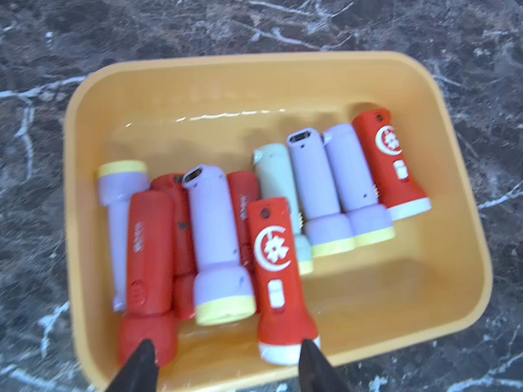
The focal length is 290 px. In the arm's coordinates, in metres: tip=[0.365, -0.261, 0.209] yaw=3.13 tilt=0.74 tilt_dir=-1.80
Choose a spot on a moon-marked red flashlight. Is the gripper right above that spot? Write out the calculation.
Moon-marked red flashlight: pixel (274, 263)
Where the gripper would land: (194, 303)
Gap right in the picture ≈ 0.062 m
Gap up in the picture ≈ 0.028 m
Picture right, in the arm's axes = (cos(yaw), sin(yaw)) = (cos(3.13), sin(3.13)) = (-1.000, 0.012)
Picture up, in the arm's axes = (-sin(yaw), cos(yaw)) = (-0.012, -1.000)
Move = gap right · picture right + gap up · picture up = 0.062 · (-1.000, 0.012) + 0.028 · (-0.012, -1.000) = (-0.062, -0.027) m
New position = tip + move = (0.365, -0.261) + (-0.062, -0.027) = (0.303, -0.288) m
Distance to move = √((-0.062)² + (-0.027)²) = 0.068 m
Lined up (within 0.02 m)? 0.068 ≥ 0.02, so no
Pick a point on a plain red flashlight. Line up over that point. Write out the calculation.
Plain red flashlight: pixel (148, 254)
Where the gripper would land: (194, 303)
Gap right in the picture ≈ -0.036 m
Gap up in the picture ≈ 0.035 m
Picture right, in the arm's axes = (cos(yaw), sin(yaw)) = (cos(3.13), sin(3.13)) = (-1.000, 0.012)
Picture up, in the arm's axes = (-sin(yaw), cos(yaw)) = (-0.012, -1.000)
Move = gap right · picture right + gap up · picture up = -0.036 · (-1.000, 0.012) + 0.035 · (-0.012, -1.000) = (0.036, -0.035) m
New position = tip + move = (0.365, -0.261) + (0.036, -0.035) = (0.401, -0.296) m
Distance to move = √(0.036² + (-0.035)²) = 0.050 m
Lined up before the move (within 0.02 m)? 0.050 ≥ 0.02, so no
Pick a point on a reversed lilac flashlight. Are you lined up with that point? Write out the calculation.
Reversed lilac flashlight: pixel (120, 200)
Where the gripper would land: (194, 303)
Gap right in the picture ≈ -0.064 m
Gap up in the picture ≈ 0.079 m
Picture right, in the arm's axes = (cos(yaw), sin(yaw)) = (cos(3.13), sin(3.13)) = (-1.000, 0.012)
Picture up, in the arm's axes = (-sin(yaw), cos(yaw)) = (-0.012, -1.000)
Move = gap right · picture right + gap up · picture up = -0.064 · (-1.000, 0.012) + 0.079 · (-0.012, -1.000) = (0.063, -0.080) m
New position = tip + move = (0.365, -0.261) + (0.063, -0.080) = (0.428, -0.341) m
Distance to move = √(0.063² + (-0.080)²) = 0.102 m
Lined up (within 0.02 m)? 0.102 ≥ 0.02, so no
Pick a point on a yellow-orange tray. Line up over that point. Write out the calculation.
Yellow-orange tray: pixel (225, 60)
Where the gripper would land: (194, 303)
Gap right in the picture ≈ 0.023 m
Gap up in the picture ≈ 0.192 m
Picture right, in the arm's axes = (cos(yaw), sin(yaw)) = (cos(3.13), sin(3.13)) = (-1.000, 0.012)
Picture up, in the arm's axes = (-sin(yaw), cos(yaw)) = (-0.012, -1.000)
Move = gap right · picture right + gap up · picture up = 0.023 · (-1.000, 0.012) + 0.192 · (-0.012, -1.000) = (-0.025, -0.192) m
New position = tip + move = (0.365, -0.261) + (-0.025, -0.192) = (0.340, -0.453) m
Distance to move = √((-0.025)² + (-0.192)²) = 0.194 m
Lined up before the move (within 0.02 m)? 0.194 ≥ 0.02, so no
